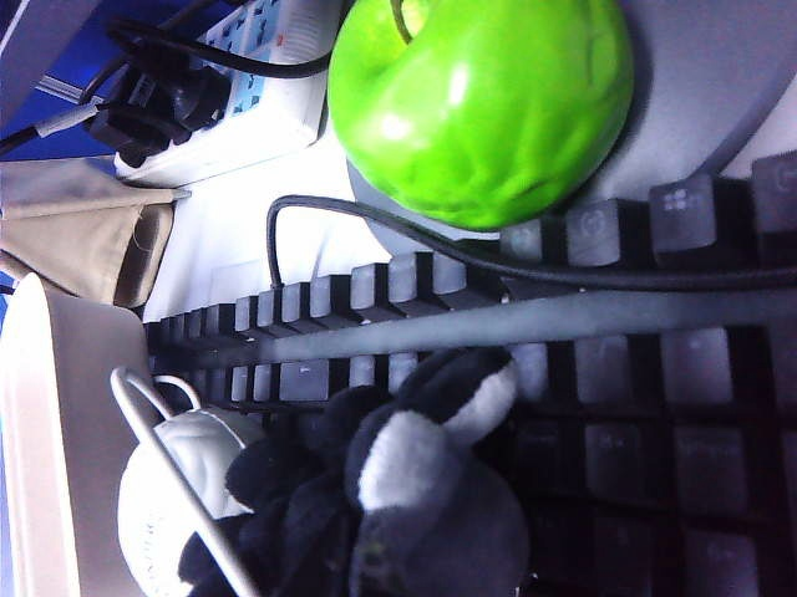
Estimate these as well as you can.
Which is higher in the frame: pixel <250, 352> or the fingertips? Pixel <250, 352>.
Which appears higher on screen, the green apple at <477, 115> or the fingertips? The green apple at <477, 115>.
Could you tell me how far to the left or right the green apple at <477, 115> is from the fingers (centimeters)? 2.3 centimeters to the right.
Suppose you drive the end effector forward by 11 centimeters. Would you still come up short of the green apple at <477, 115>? No.
